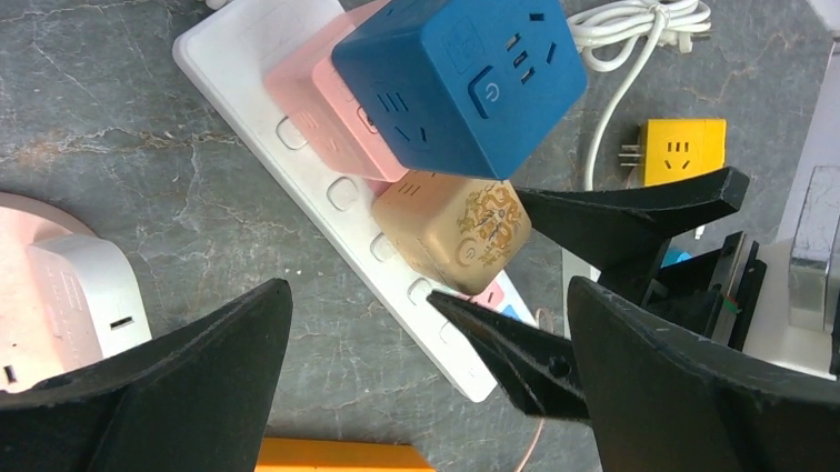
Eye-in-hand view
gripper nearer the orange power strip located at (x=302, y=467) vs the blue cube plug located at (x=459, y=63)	the blue cube plug
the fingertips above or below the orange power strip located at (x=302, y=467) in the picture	above
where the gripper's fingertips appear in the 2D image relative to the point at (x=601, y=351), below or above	above
